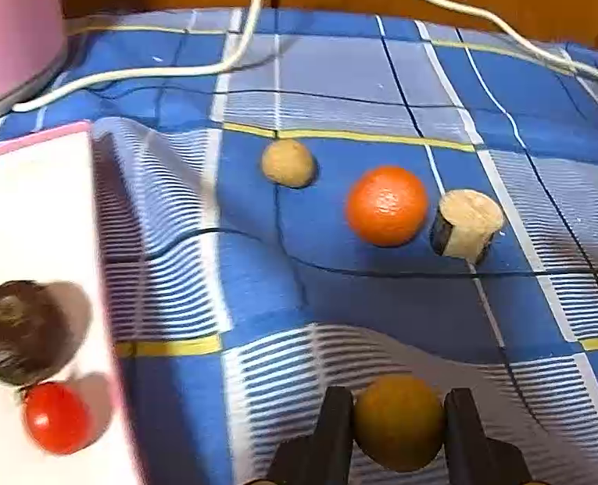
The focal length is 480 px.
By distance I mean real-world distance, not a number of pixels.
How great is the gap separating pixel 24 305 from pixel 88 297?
0.115ft

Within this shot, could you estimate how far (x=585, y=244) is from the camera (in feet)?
0.812

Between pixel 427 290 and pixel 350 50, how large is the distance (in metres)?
0.246

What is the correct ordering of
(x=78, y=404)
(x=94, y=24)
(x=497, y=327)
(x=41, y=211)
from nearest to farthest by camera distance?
(x=78, y=404) < (x=497, y=327) < (x=41, y=211) < (x=94, y=24)

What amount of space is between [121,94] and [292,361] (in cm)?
23.6

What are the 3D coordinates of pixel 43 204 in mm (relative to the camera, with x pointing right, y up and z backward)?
(-139, 22, -233)

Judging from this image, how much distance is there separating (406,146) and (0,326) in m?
0.246

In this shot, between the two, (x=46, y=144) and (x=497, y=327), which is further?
(x=46, y=144)

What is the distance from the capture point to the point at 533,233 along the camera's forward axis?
0.250 meters

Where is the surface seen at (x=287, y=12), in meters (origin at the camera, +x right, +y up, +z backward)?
(-0.019, 0.216, -0.418)

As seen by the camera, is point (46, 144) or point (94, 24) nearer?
point (46, 144)

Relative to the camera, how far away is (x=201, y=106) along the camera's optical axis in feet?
0.980

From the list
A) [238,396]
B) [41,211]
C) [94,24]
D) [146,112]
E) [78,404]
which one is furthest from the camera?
[94,24]

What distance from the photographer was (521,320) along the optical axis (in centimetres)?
20.8

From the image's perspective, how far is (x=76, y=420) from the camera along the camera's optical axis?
14.3 cm

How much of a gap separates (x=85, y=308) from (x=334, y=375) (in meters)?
0.112

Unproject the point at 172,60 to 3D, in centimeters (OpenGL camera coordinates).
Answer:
(-10.2, 13.9, -34.4)

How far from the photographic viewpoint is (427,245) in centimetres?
23.7

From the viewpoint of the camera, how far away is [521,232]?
0.824ft

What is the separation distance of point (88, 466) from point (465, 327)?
0.167 metres

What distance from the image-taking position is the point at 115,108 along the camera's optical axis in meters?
0.293

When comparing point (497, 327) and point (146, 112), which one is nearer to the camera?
point (497, 327)

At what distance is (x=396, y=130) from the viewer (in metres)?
0.304
